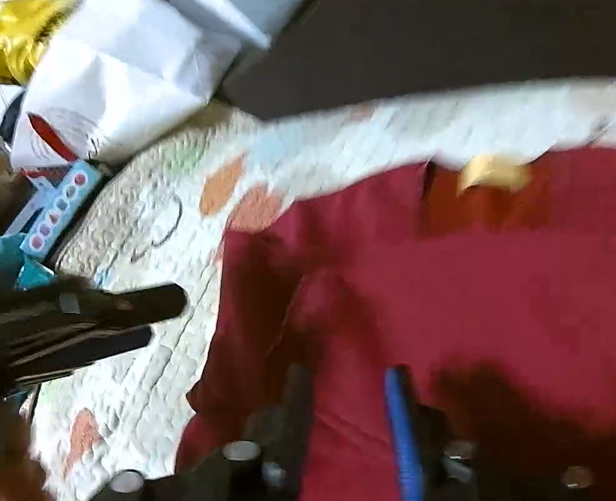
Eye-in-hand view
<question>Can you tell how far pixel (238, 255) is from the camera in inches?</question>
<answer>11.2 inches.</answer>
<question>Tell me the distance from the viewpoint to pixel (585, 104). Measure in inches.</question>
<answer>8.5 inches.</answer>
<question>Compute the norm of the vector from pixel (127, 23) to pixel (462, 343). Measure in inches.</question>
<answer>27.2 inches.</answer>
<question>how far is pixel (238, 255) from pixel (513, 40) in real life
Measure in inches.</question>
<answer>11.9 inches.</answer>
